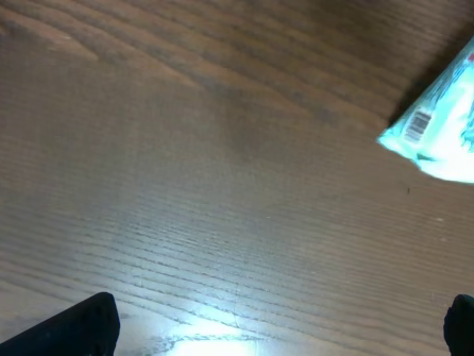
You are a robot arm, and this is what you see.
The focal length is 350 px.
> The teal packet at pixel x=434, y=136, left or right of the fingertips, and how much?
Right: 11.1 centimetres
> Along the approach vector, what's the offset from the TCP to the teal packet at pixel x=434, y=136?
16.9 centimetres
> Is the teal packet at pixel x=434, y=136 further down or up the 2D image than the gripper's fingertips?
Up
